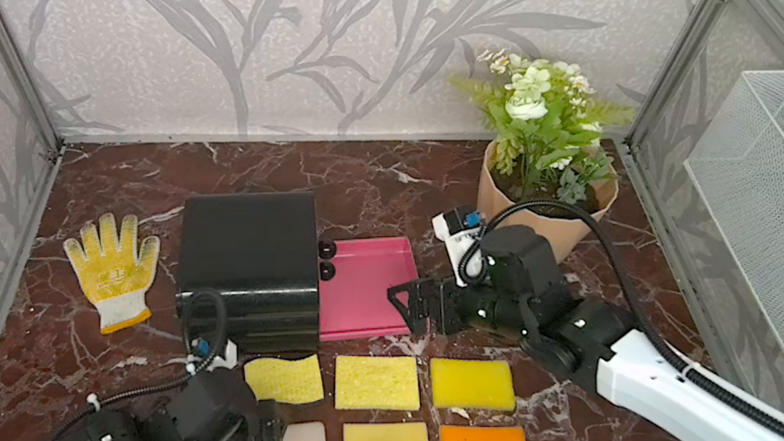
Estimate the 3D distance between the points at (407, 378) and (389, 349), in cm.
5.8
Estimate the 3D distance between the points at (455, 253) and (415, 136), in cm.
56.2
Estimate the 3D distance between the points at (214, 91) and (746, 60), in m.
0.91
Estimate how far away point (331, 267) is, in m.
0.93
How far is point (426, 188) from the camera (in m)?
1.16
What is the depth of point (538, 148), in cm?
91.8
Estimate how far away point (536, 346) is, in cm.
59.5
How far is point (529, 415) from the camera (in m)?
0.88
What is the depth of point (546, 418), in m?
0.88
